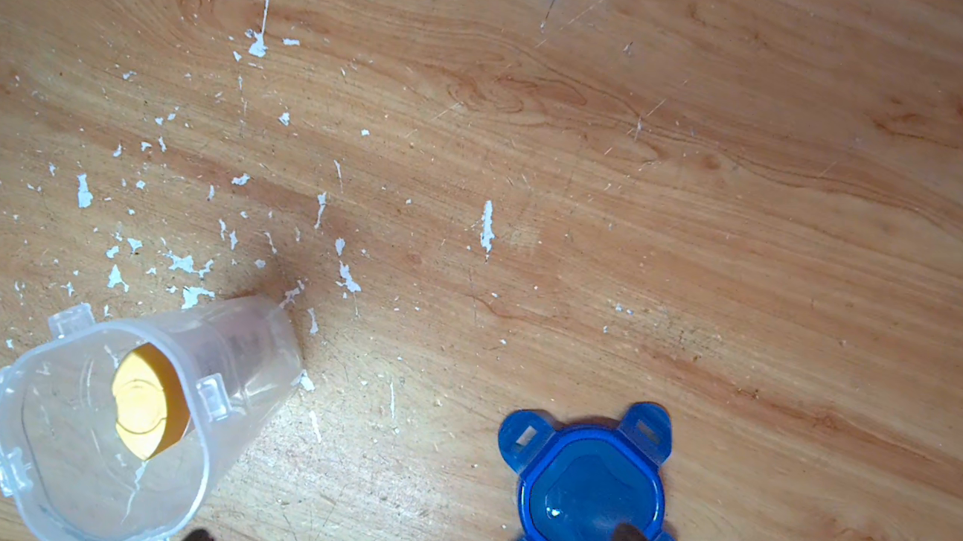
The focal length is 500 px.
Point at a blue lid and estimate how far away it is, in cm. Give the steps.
Pixel: (590, 483)
Opposite edges: (518, 501), (663, 492)
Size in the image = sqrt((663 - 518)**2 + (501 - 492)**2) = 145 px
Physical size ~ 8.7 cm
Depth = focal length * physical size / size in the image = 500 * 8.7 / 145 = 30.0 cm
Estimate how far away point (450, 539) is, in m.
0.314
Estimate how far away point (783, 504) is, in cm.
30.2
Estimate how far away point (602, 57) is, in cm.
29.6
